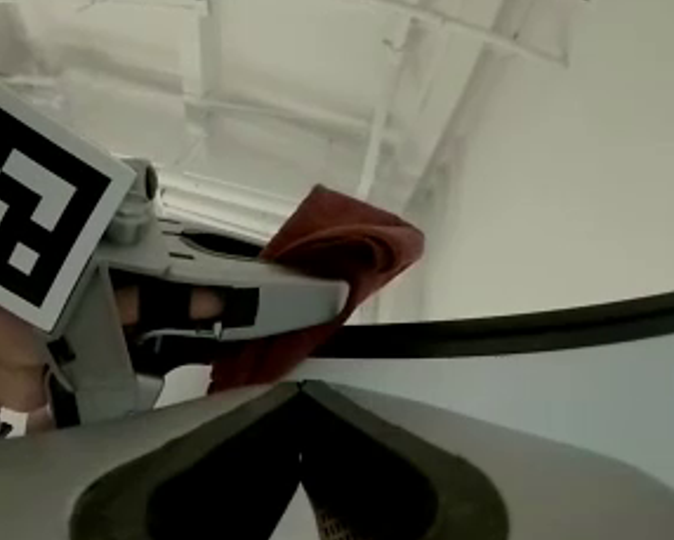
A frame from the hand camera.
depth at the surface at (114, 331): 0.117 m
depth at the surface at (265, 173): 2.378 m
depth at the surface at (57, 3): 1.614 m
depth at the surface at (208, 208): 1.884 m
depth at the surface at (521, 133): 1.368 m
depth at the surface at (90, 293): 0.108 m
